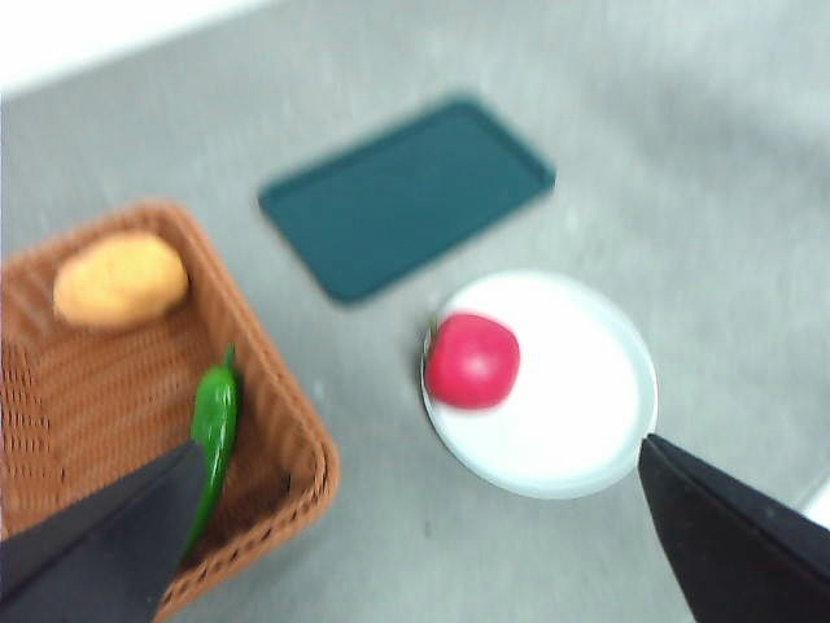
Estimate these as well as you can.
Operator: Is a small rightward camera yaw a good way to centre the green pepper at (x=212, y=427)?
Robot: no
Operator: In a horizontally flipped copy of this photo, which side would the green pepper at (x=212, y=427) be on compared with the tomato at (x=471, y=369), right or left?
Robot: right
